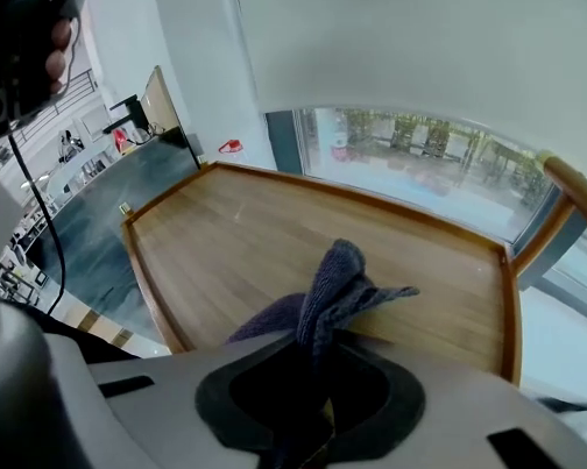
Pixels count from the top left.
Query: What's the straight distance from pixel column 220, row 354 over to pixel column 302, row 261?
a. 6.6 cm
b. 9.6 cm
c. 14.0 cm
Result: c. 14.0 cm
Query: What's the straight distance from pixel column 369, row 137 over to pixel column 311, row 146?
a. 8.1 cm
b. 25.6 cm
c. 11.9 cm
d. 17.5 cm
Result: b. 25.6 cm
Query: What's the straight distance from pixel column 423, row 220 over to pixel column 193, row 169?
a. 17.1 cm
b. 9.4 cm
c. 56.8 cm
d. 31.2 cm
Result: c. 56.8 cm
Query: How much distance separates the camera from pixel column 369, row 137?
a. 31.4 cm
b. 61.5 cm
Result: b. 61.5 cm
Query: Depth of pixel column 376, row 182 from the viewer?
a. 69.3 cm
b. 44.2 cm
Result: a. 69.3 cm
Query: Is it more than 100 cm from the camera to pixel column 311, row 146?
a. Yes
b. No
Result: b. No
